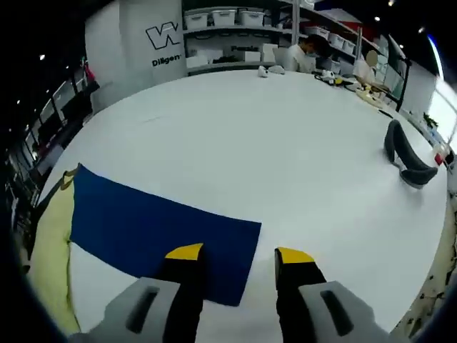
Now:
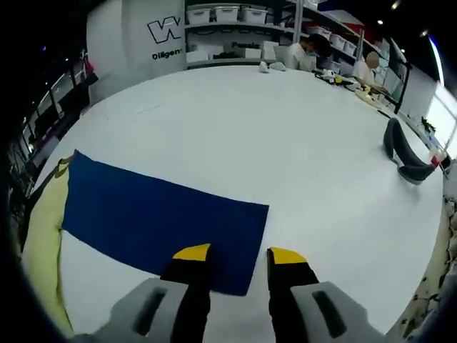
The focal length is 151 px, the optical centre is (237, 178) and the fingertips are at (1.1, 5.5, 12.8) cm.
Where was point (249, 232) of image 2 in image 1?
[242, 245]
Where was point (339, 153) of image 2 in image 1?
[338, 159]
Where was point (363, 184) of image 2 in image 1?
[364, 189]
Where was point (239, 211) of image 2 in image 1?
[233, 227]
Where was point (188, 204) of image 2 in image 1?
[186, 219]
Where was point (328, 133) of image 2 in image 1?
[326, 140]
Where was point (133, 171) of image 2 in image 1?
[134, 186]
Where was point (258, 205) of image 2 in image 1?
[251, 222]
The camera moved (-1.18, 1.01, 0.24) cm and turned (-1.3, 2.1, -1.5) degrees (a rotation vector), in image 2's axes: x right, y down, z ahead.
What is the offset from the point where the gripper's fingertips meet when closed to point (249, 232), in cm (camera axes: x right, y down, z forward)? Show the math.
In image 1: (242, 245)
Lens distortion: small
Without the rotation = (242, 245) rotated by (1.3, -2.1, 1.5) degrees = (235, 241)
Disparity in x = 235 - 249 = -14 px
Pixels from centre = 235 - 237 = -2 px
Depth = (focal length · move right - pixels from centre · move ahead) / disparity = (151 · (-1.18) - (-2) · 0.24) / (-14) = (-178.18 - (-0.48)) / (-14) = -177.7 / (-14) = 12.7 cm
Right of the camera ≈ 1.1 cm
Down from the camera ≈ 4.8 cm
Offset = (right, down, depth) - fingertips = (1.1, 4.8, 12.7) - (1.1, 5.5, 12.8) = (0.0, -0.7, -0.1) cm
If I closed now, would that point be between the fingertips? yes
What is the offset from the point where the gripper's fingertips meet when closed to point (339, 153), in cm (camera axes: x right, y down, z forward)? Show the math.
In image 1: (338, 159)
Lens distortion: too large to triangulate
Depth ≈ 20.8 cm
Right of the camera ≈ 17.2 cm
Down from the camera ≈ -4.3 cm
Offset = (right, down, depth) - fingertips = (17.2, -4.3, 20.8) - (1.1, 5.5, 12.8) = (16.1, -9.8, 8.0) cm
If I closed now, would that point be between the fingertips? no
